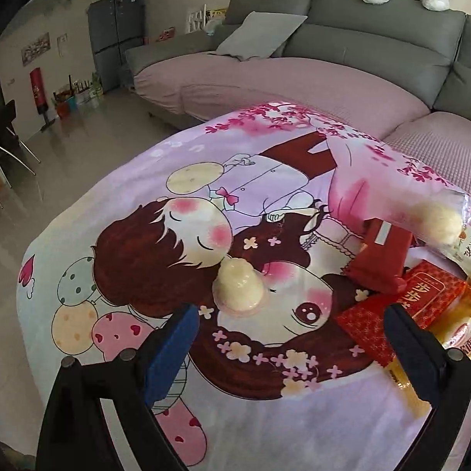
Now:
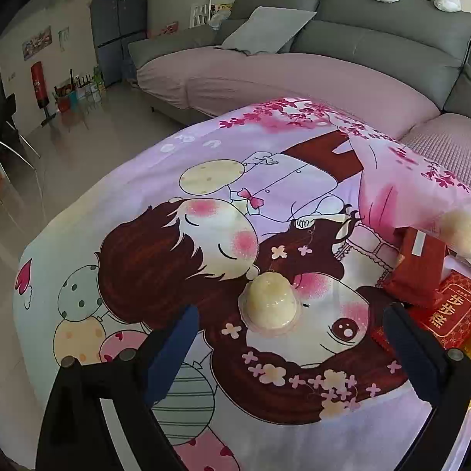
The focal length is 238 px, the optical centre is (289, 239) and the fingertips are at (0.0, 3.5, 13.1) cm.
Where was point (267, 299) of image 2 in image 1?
[232, 281]
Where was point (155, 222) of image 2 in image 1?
[144, 218]
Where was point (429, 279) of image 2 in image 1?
[390, 267]
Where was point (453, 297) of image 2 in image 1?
[419, 285]
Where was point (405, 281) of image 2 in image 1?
[367, 268]
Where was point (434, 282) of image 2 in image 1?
[395, 269]
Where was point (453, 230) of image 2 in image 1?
[422, 220]
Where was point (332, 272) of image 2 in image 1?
[299, 261]
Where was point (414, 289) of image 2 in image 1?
[376, 275]
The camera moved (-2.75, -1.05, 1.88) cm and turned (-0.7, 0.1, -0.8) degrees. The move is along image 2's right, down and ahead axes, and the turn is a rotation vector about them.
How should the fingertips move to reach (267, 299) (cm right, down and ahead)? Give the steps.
In image 1: (232, 281)
Lens distortion: small
Corrected for the turn = (232, 281) rotated by (0.7, -0.1, 0.8) degrees = (231, 277)
Disparity in x = 231 - 267 = -36 px
Pixels from centre = 231 - 289 = -58 px
Depth = (focal length · move right - pixels from centre · move ahead) / disparity = (238 · (-2.75) - (-58) · 1.88) / (-36) = (-654.5 - (-109.04)) / (-36) = -545.46 / (-36) = 15.2 cm
Right of the camera = (x - centre x) · depth / focal length = (267 - 289) · 15.2 / 238 = -1.4 cm
Down from the camera = (y - centre y) · depth / focal length = (299 - 239) · 15.2 / 238 = 3.8 cm
From the fingertips = (right, down, depth) - fingertips = (-1.4, 3.8, 15.2) - (0.0, 3.5, 13.1) = (-1.4, 0.3, 2.1) cm
Between the fingers? no
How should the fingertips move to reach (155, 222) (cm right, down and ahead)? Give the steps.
In image 1: (144, 218)
Lens distortion: too large to triangulate
Estimated depth ≈ 20.0 cm
Right of the camera ≈ -12.8 cm
Down from the camera ≈ -1.6 cm
From the fingertips = (right, down, depth) - fingertips = (-12.8, -1.6, 20.0) - (0.0, 3.5, 13.1) = (-12.8, -5.1, 6.9) cm
Between the fingers? no
